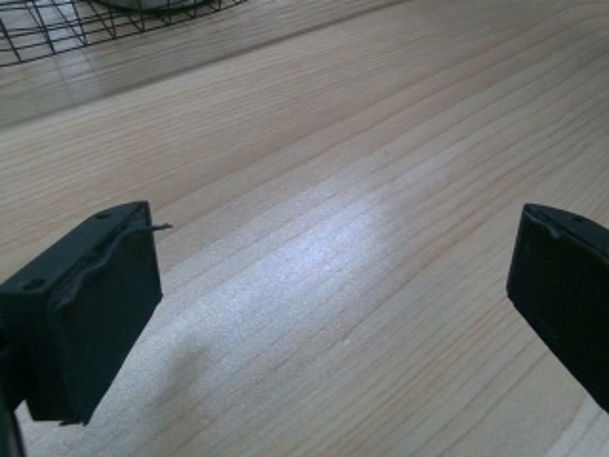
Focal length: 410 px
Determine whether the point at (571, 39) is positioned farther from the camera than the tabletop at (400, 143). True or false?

True

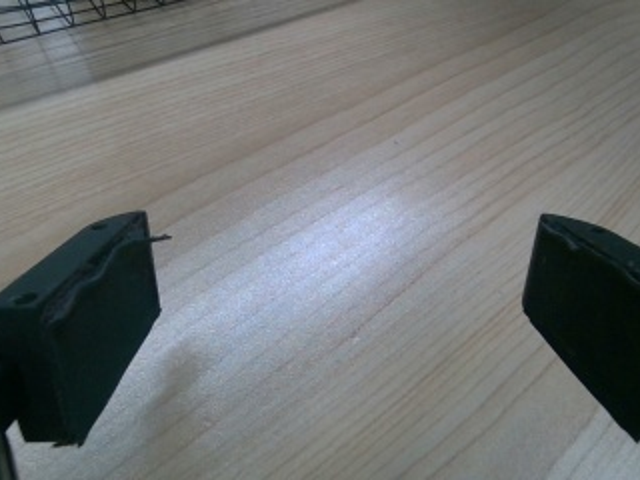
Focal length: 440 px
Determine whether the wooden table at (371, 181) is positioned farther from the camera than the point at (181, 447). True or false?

True

